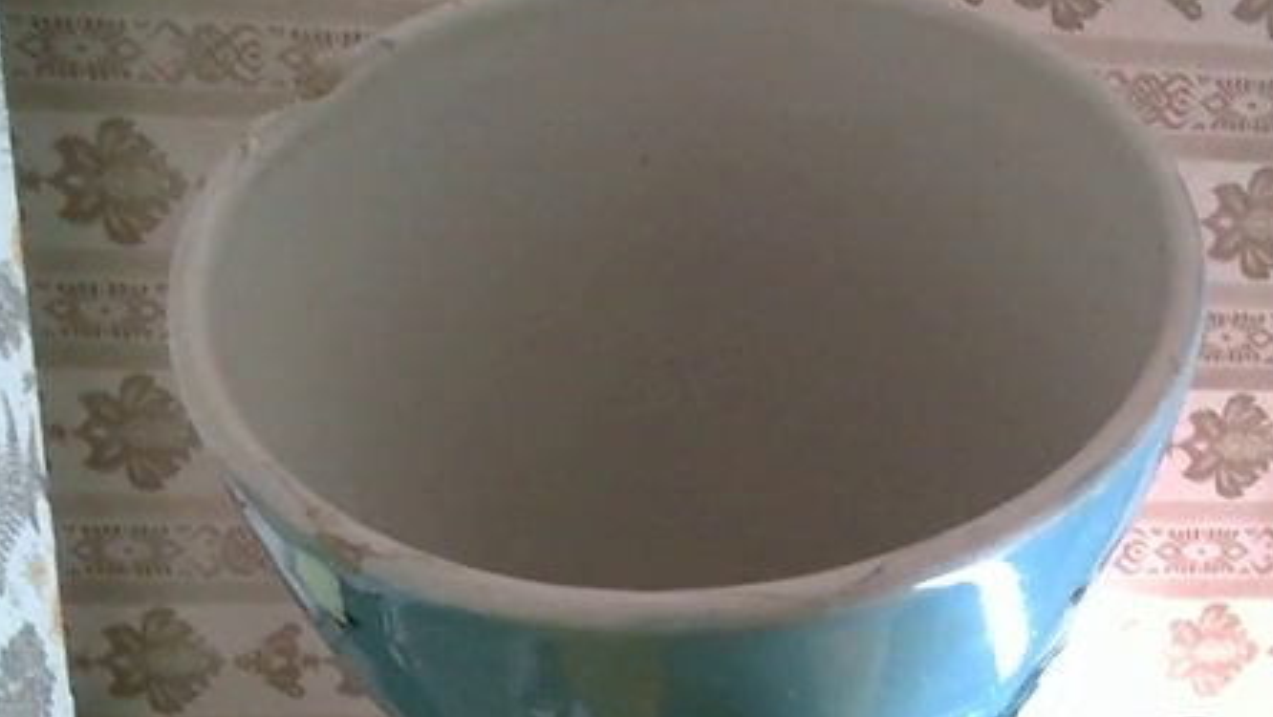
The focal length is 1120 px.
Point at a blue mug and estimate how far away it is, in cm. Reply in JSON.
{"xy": [686, 351], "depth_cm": 13.7}
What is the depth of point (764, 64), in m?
0.118
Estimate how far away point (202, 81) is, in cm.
60.9
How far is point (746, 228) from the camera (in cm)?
12.9
